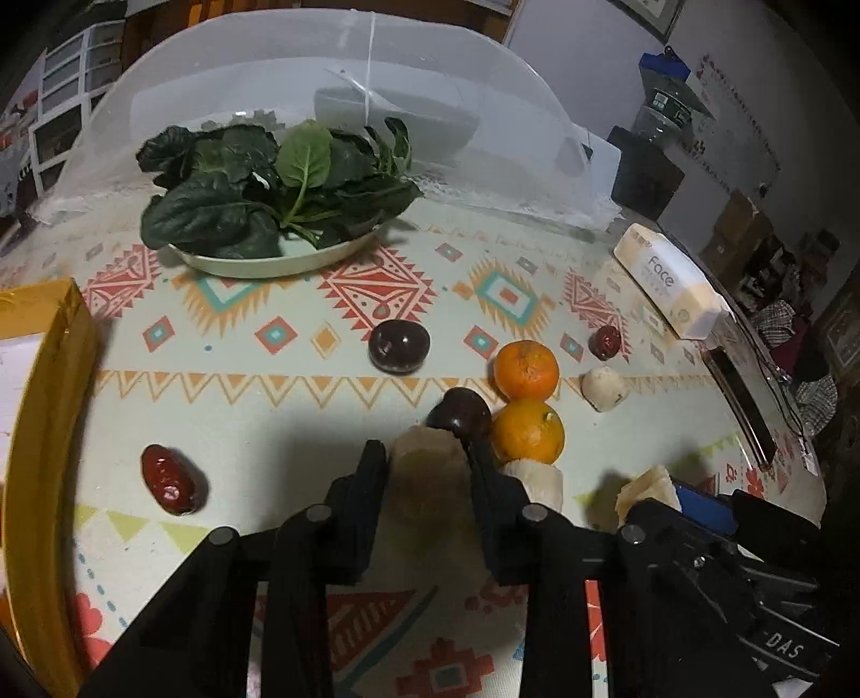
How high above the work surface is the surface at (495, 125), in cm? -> 8.2
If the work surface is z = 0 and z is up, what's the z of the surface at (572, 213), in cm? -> 3.0
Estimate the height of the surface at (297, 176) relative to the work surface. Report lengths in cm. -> 5.3
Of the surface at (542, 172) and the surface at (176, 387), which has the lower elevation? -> surface at (176, 387)
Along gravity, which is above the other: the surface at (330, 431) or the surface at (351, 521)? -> surface at (351, 521)
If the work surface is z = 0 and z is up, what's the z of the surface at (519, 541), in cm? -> 5.3
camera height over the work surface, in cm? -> 12.8
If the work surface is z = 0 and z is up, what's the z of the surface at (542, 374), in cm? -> 2.6
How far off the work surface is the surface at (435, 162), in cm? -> 3.5
